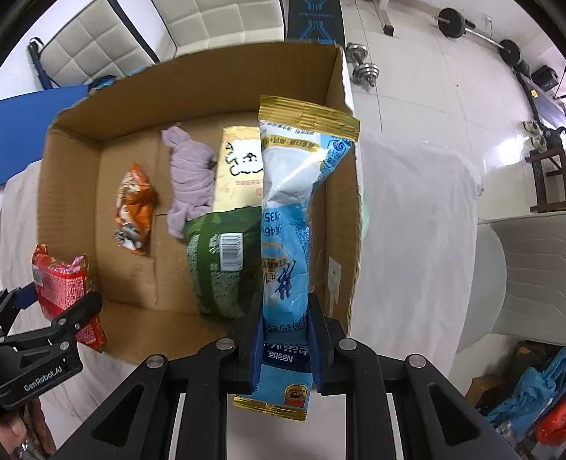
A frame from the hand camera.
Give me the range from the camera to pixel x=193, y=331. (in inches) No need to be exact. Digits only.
8
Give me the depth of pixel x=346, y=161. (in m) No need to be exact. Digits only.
0.14
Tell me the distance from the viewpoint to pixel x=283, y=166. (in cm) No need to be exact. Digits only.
9
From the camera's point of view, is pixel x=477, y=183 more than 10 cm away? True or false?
true
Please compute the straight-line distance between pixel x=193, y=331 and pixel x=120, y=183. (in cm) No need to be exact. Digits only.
20
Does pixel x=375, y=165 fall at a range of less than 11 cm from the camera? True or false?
false
